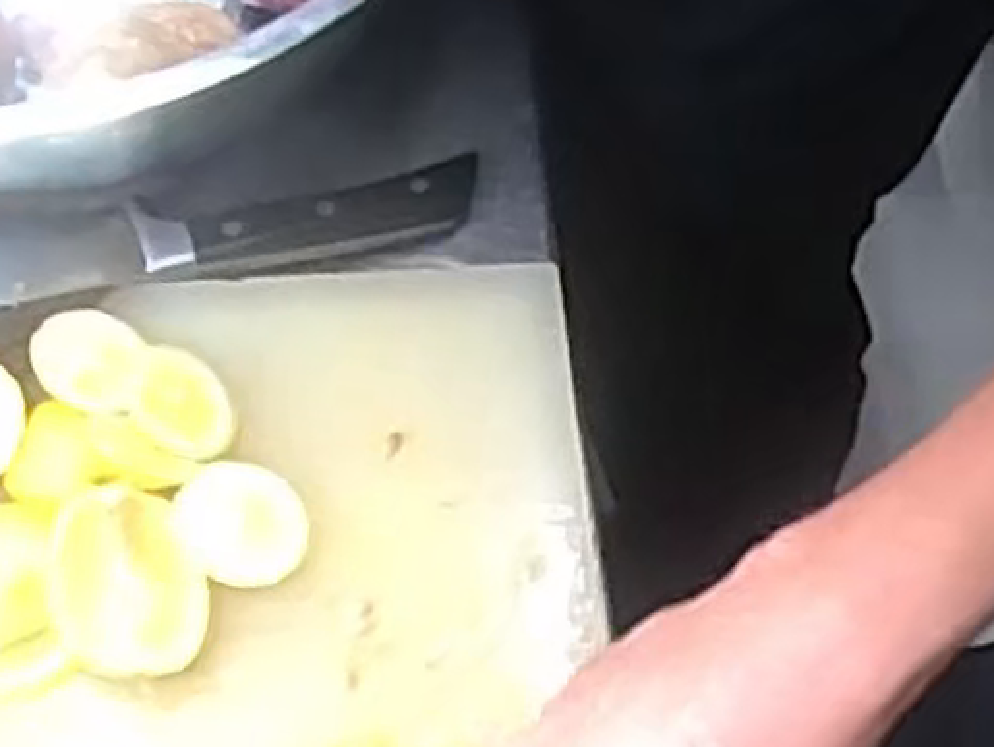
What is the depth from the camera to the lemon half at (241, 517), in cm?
51.3
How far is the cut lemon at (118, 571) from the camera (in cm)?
50.3
